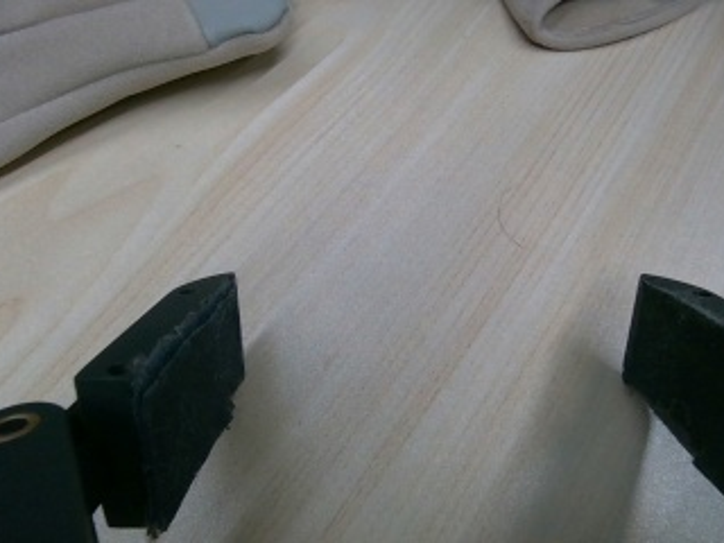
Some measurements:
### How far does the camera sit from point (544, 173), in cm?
13

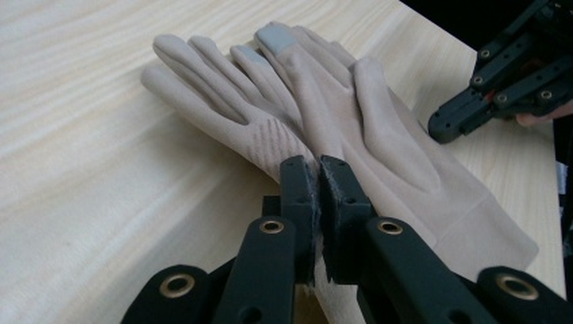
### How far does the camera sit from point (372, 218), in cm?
8

